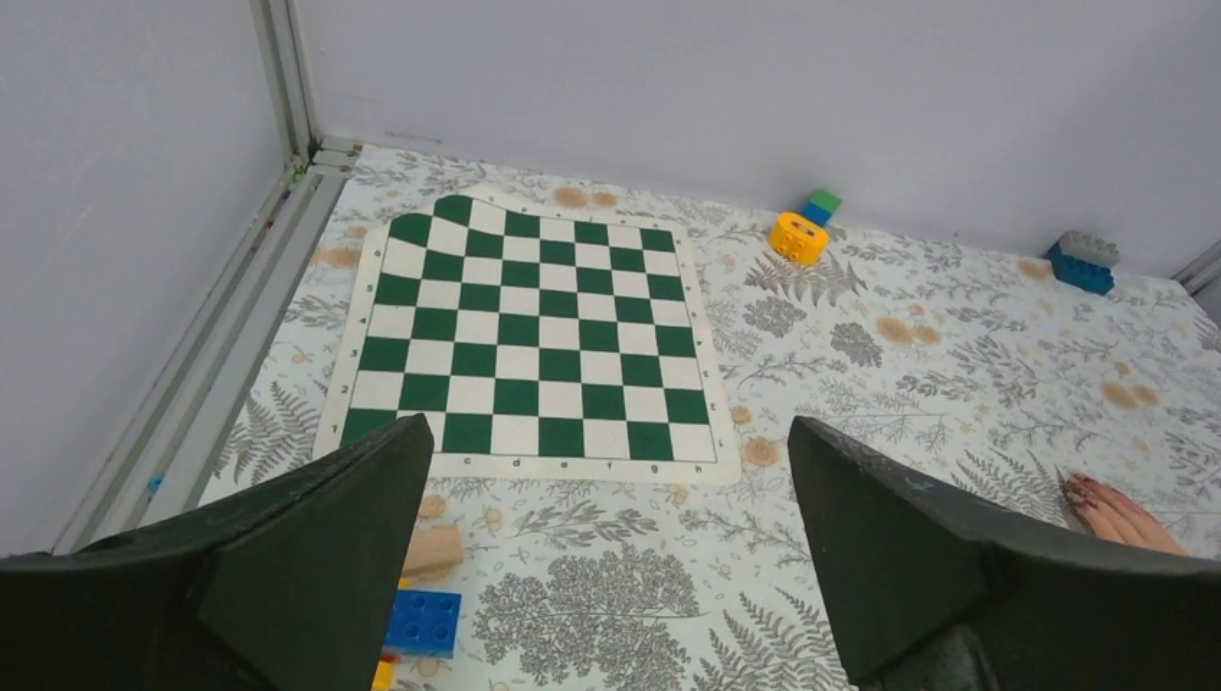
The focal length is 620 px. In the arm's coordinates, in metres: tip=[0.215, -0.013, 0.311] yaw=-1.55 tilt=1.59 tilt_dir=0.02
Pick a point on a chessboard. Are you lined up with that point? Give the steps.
Chessboard: pixel (527, 331)
Spot straight below the gripper: below the picture
Offset right in the picture: about -0.019 m
Offset up in the picture: about 0.300 m
Picture right, in the arm's axes = (cos(yaw), sin(yaw)) = (cos(-1.55), sin(-1.55)) = (0.021, -1.000)
Picture up, in the arm's axes = (-sin(yaw), cos(yaw)) = (1.000, 0.021)
Move = offset right * picture right + offset up * picture up = -0.019 * (0.021, -1.000) + 0.300 * (1.000, 0.021) = (0.300, 0.025) m
Target = tip + move = (0.215, -0.013) + (0.300, 0.025) = (0.515, 0.012) m
Length of the move = sqrt(0.300^2 + 0.025^2) = 0.301 m
Lined up (within 0.02 m)? 0.301 >= 0.02, so no
